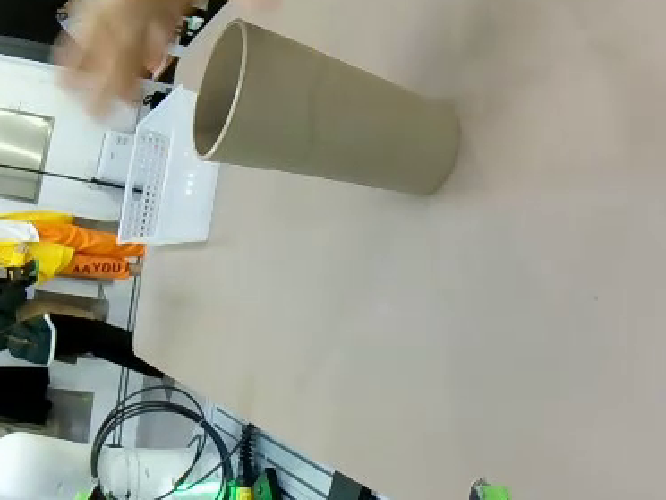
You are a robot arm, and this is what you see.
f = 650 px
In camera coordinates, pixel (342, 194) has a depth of 55.7 cm.
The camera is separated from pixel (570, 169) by 33.7 cm.
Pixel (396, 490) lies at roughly 41.5 cm from the camera.
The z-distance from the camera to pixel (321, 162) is 38.8 cm.
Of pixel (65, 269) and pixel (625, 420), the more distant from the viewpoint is pixel (65, 269).
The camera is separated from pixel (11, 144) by 403.4 cm.
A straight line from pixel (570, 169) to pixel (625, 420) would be 13.6 cm long.
